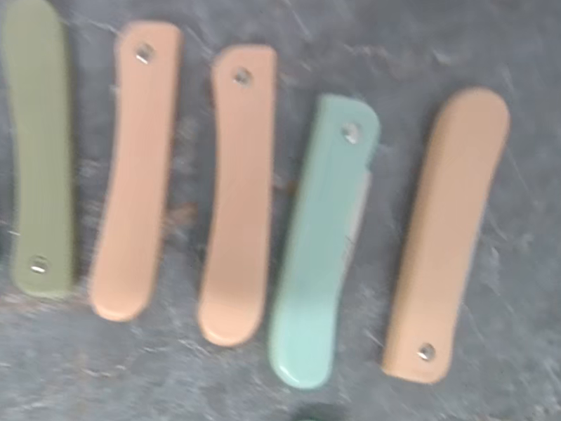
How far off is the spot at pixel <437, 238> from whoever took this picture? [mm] 197
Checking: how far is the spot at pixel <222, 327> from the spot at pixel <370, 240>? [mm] 65
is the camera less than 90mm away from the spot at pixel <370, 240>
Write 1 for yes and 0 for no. 0
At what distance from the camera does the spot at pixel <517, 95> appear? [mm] 218
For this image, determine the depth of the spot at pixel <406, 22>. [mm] 206
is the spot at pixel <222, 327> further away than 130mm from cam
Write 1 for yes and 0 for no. 1
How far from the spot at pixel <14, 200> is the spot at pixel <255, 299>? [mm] 95
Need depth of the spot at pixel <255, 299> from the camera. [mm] 175
